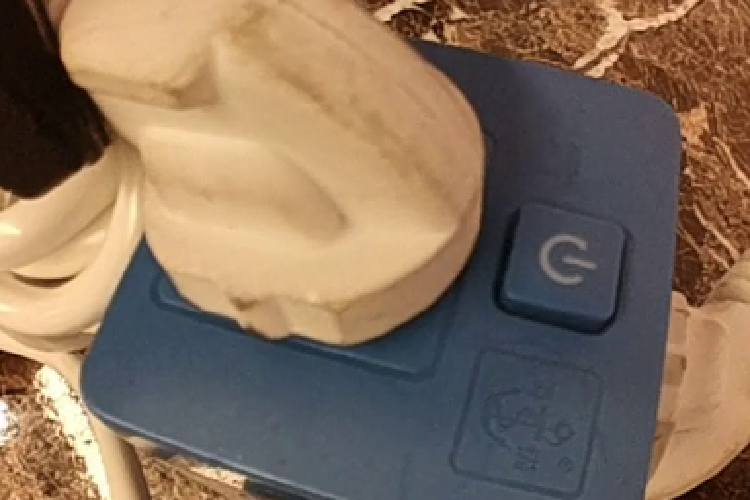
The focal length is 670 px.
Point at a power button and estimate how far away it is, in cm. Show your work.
Position in the image: (561, 268)
Endpoints: (508, 255), (619, 282)
Span in the image = √((619 − 508)² + (282 − 255)²) = 114 px
Real span ≈ 1.2 cm
Distance = focal length × real span ÷ span in the image = 670 × 1.2 ÷ 114 = 7.1 cm
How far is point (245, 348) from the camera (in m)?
0.063
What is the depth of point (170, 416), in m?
0.061
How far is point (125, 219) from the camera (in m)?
0.071
